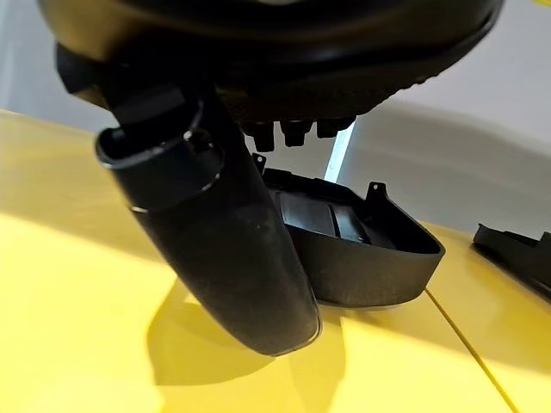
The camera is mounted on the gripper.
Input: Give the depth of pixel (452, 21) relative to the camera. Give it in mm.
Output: Approximately 51 mm.
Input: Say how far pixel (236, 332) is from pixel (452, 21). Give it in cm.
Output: Approximately 9.2 cm.
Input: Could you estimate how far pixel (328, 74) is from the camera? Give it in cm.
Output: Approximately 6.3 cm.
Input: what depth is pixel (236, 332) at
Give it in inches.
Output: Approximately 3.1 in.
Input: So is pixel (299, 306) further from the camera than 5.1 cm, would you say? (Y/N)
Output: Y.
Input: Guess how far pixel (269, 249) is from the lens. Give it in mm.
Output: Approximately 71 mm.
